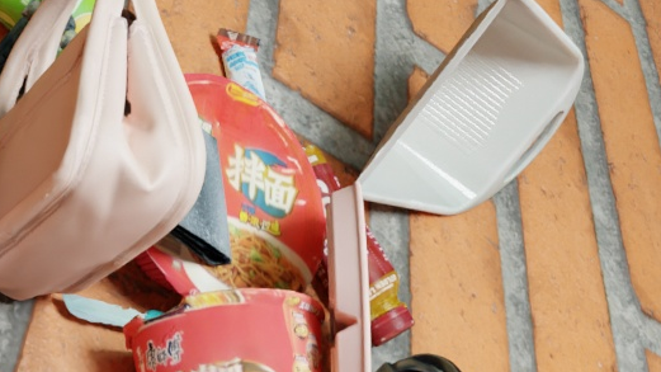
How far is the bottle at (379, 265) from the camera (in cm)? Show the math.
Opposite edges: (303, 142), (409, 329)
Physical size ≈ 18.1 cm
Size in the image = √((409 - 303)² + (329 - 142)²) = 215 px
Focal length ≈ 1160 px
Depth = focal length · physical size / size in the image = 1160 · 18.1 / 215 = 97.7 cm
